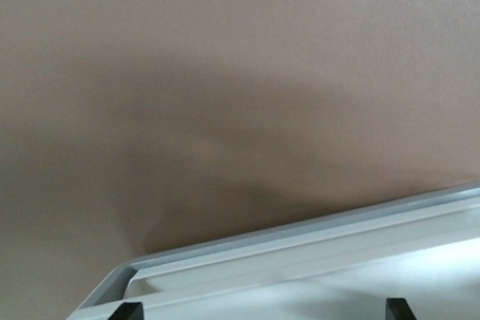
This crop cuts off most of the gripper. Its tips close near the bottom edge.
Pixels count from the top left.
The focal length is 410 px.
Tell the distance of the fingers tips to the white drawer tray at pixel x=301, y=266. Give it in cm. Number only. 4.2
